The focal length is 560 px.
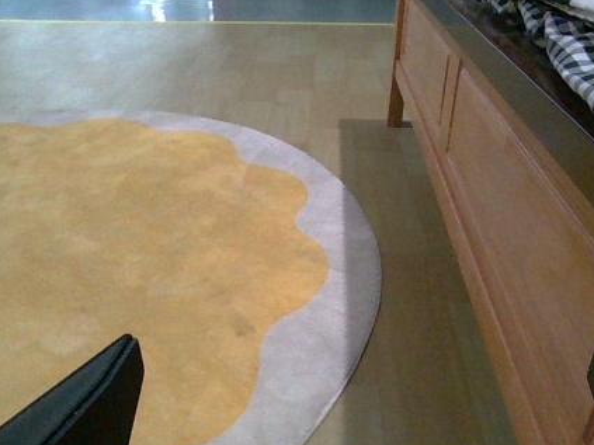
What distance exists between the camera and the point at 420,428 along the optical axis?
2.284 feet

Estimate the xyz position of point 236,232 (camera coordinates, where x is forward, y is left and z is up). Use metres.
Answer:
(1.044, 0.111, -0.019)

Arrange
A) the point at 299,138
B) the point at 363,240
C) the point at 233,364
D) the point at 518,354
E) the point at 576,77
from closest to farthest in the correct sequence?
the point at 576,77 → the point at 518,354 → the point at 233,364 → the point at 363,240 → the point at 299,138

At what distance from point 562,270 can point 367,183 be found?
831 mm

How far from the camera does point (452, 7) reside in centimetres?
85.9

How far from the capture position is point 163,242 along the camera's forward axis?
1023 mm

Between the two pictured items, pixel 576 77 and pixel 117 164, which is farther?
pixel 117 164

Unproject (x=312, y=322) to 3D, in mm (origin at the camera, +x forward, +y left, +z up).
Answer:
(859, -24, -154)

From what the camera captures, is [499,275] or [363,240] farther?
[363,240]

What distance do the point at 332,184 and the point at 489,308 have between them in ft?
1.913

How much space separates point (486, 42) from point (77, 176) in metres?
0.911

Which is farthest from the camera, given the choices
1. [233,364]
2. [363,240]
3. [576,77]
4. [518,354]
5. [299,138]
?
[299,138]

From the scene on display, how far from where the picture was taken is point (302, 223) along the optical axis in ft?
3.559

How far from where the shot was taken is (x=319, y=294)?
2.995 feet

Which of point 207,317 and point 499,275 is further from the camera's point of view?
point 207,317

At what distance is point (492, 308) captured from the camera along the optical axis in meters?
0.704

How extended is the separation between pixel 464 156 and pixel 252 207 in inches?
16.95

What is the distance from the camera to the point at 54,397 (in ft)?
0.265

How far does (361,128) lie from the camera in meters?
1.567

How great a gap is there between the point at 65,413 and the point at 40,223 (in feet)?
3.552

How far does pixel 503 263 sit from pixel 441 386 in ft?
0.705

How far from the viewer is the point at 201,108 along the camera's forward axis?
1665 millimetres

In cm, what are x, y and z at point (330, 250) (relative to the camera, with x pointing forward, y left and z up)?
(102.3, -6.2, -5.2)
